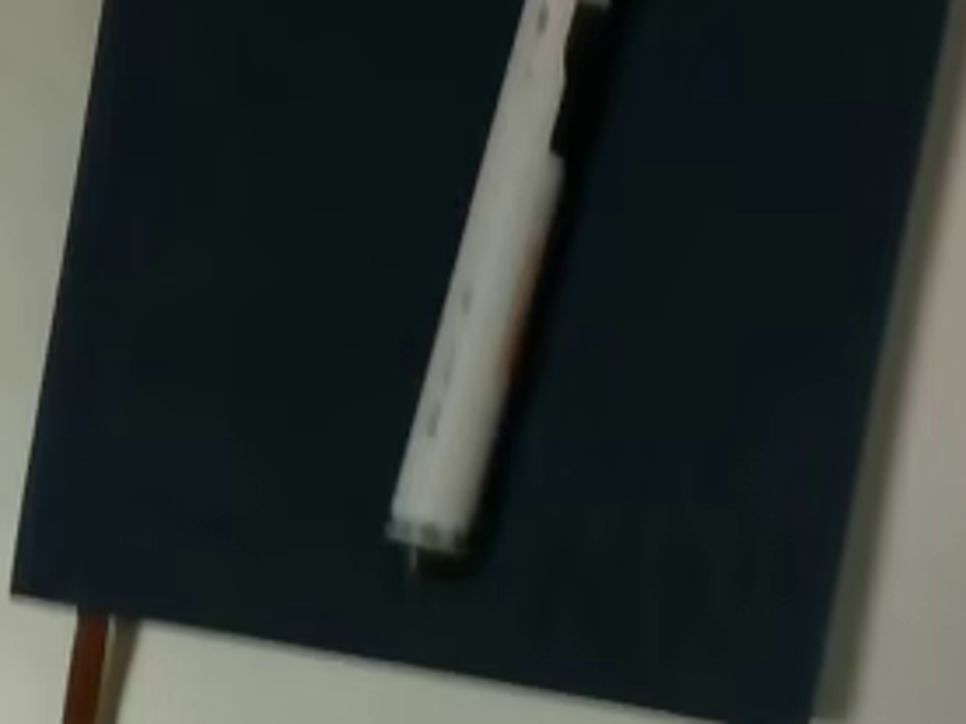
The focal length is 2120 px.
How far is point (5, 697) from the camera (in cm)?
41.8
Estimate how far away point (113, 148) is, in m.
0.395
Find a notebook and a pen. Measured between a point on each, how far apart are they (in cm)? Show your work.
Notebook: pixel (271, 292), depth ≈ 39.1 cm
Pen: pixel (498, 274), depth ≈ 36.9 cm
Difference across the image ≈ 4.0 cm
Depth difference = 39.1 − 36.9 = 2.2 cm
Distance = √(difference across the image² + depth difference²) = √(4.0² + 2.2²) = 4.6 cm
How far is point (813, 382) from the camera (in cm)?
37.6
